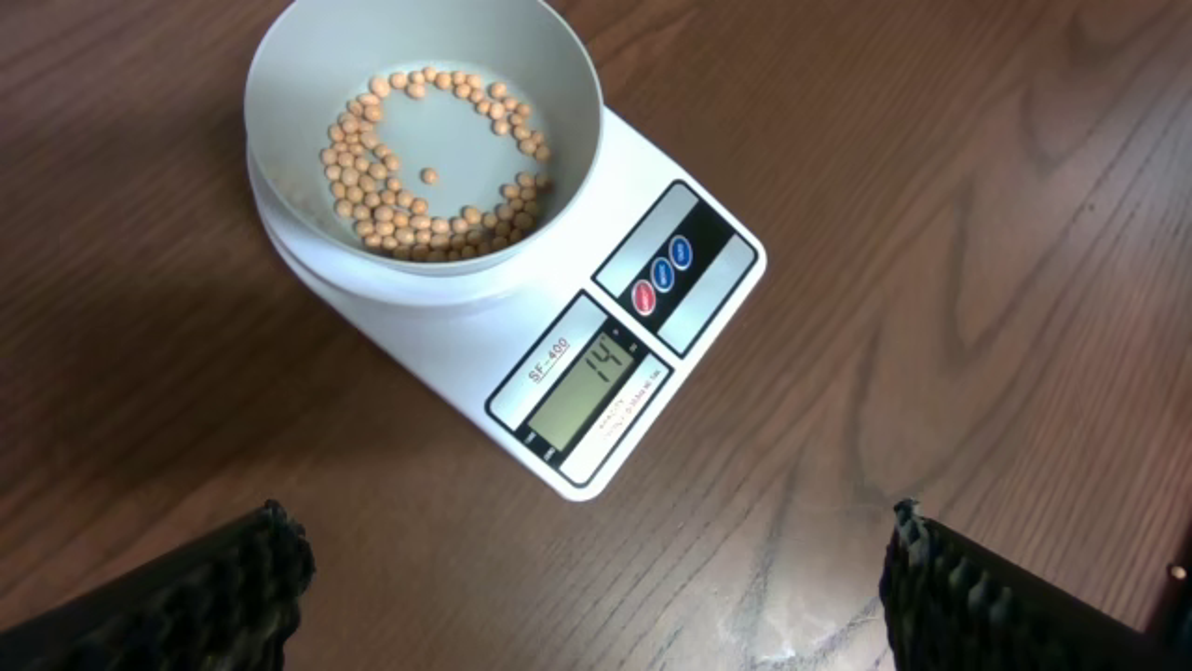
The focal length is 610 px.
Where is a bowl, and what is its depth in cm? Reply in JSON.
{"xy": [338, 43], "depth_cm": 23.0}
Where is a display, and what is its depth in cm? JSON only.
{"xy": [555, 422], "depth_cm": 25.6}
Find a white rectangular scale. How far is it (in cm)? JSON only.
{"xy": [561, 362], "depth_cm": 26.1}
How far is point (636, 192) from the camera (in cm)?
28.3
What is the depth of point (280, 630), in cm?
9.0
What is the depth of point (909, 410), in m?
0.306
